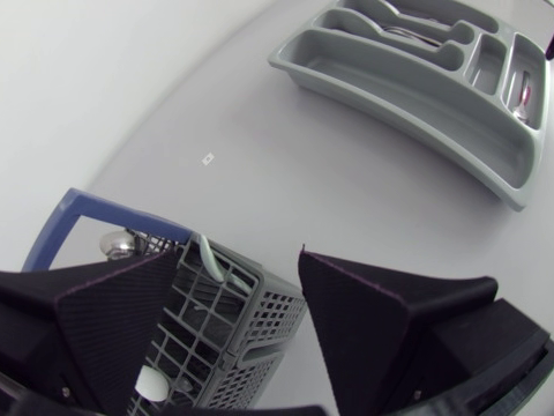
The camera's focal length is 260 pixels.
Compare the depth of the cutlery basket at pixel (259, 335) and point (279, 349); which is closer to the camera? (Use "missing" if it's out of view.)
Answer: cutlery basket at pixel (259, 335)
